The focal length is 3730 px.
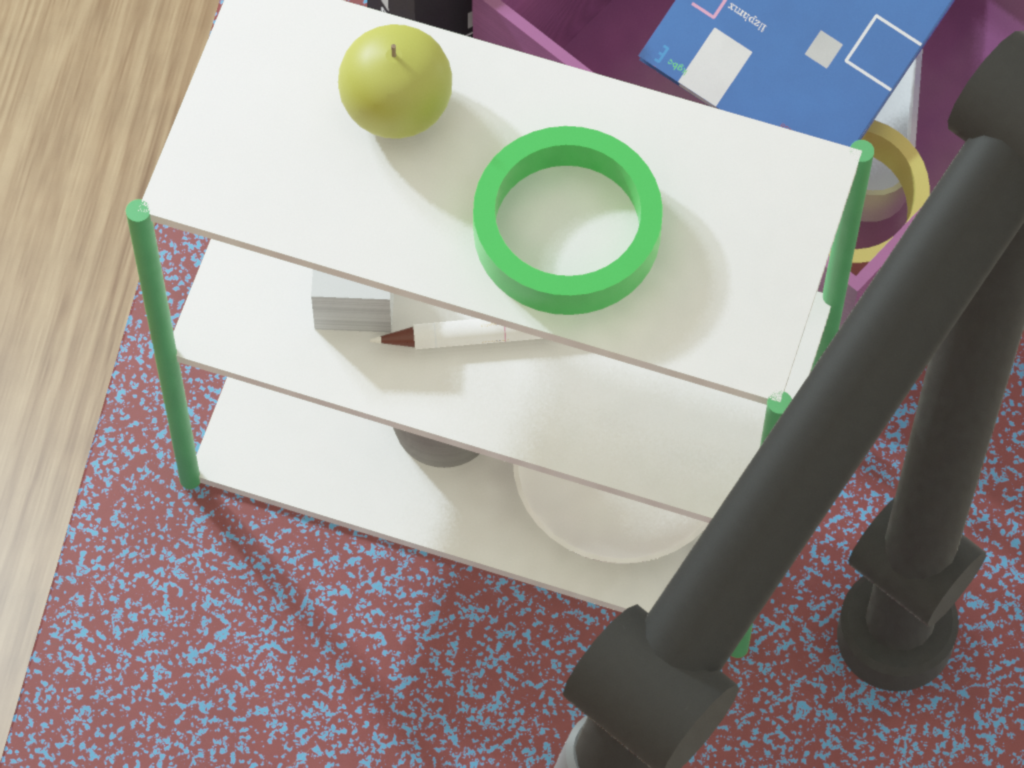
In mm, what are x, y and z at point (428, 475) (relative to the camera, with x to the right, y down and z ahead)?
(-51, 56, 2292)

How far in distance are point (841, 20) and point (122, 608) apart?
0.566 metres

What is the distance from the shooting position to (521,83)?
199.5 centimetres

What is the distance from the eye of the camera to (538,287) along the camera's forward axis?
1.919 metres

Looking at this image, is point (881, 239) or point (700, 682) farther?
point (881, 239)

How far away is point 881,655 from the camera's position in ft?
7.274

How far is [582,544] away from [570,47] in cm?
35.6

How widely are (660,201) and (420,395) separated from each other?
242mm

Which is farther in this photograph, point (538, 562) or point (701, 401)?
point (538, 562)

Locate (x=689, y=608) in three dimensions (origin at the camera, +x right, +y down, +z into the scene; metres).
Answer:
(0.079, 0.099, 1.650)

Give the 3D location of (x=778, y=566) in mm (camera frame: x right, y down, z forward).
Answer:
(118, 81, 1652)

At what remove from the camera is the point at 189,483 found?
2.288 m

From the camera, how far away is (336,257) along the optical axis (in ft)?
6.404

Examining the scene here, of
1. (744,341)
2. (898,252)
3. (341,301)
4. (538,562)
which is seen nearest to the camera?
(898,252)

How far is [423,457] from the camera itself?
228.0 cm

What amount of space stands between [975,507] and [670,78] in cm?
32.4

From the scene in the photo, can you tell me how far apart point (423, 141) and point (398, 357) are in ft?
0.610

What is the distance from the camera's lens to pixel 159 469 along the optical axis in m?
2.302

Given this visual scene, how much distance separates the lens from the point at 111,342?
303.6 centimetres

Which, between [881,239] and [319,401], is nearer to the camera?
[319,401]

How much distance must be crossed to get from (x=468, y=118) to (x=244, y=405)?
0.387 meters

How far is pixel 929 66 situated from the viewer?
241.6cm

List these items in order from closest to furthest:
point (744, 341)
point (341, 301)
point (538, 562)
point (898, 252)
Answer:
point (898, 252) → point (744, 341) → point (341, 301) → point (538, 562)
